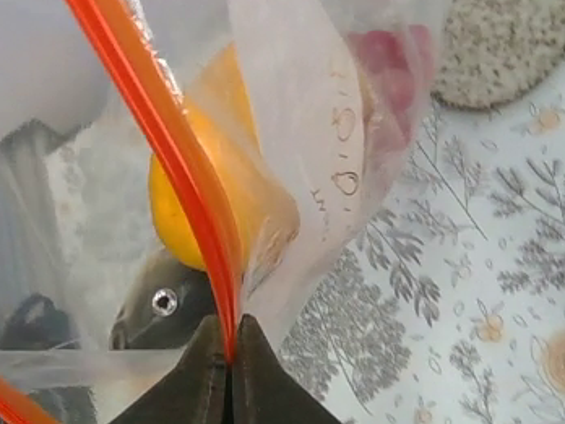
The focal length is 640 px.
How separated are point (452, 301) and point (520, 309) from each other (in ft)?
0.133

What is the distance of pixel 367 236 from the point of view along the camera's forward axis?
17.79 inches

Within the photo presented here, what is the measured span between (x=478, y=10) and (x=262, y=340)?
1.357 feet

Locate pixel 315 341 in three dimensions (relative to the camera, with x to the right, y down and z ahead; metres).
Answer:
(0.023, 0.090, 0.440)

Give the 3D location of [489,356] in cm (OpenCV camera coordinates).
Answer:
(12.5, 8.8, 39.1)

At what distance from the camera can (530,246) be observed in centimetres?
40.4

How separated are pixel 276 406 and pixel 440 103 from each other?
40.6 cm

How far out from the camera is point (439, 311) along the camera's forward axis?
1.355ft

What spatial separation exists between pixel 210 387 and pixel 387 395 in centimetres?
33.4

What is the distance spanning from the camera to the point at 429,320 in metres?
0.413

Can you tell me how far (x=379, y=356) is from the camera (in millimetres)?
419

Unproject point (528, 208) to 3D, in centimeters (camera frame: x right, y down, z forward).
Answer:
(15.4, -0.2, 41.3)

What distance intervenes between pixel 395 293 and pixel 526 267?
83mm

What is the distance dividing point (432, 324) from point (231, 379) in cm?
32.9

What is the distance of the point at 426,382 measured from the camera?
0.400 metres

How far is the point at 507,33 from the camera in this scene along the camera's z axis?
1.492 ft

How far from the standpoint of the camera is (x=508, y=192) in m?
0.421

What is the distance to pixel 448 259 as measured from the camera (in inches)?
16.63
